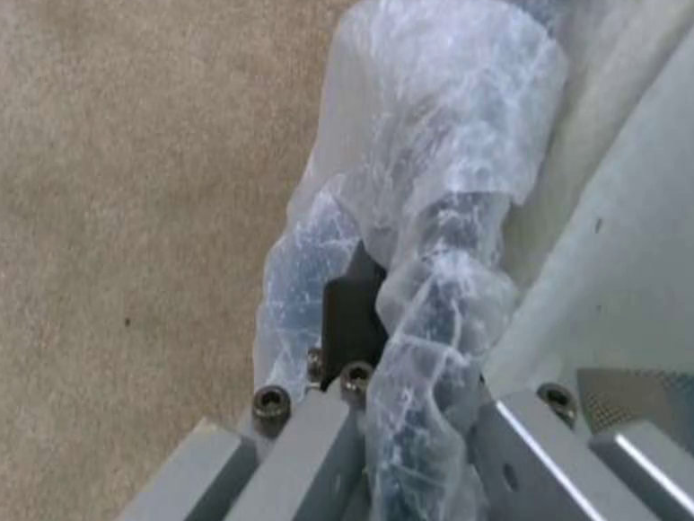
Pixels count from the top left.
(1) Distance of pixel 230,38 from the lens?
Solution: The camera is 44.7 centimeters from pixel 230,38.
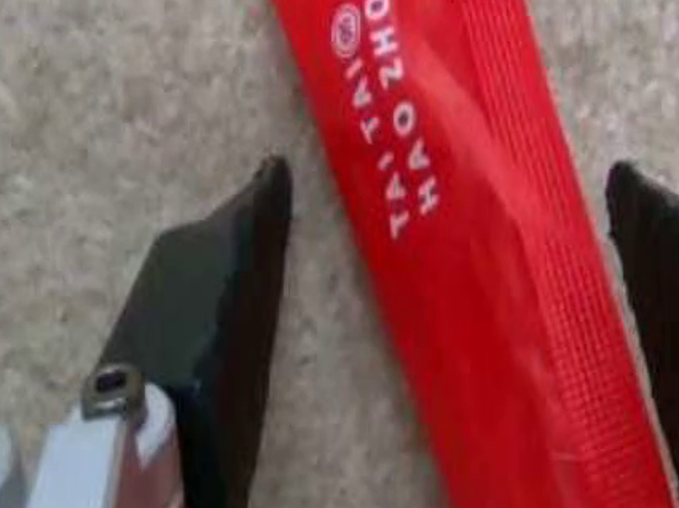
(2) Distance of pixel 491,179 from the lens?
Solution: The camera is 13.5 centimeters from pixel 491,179.
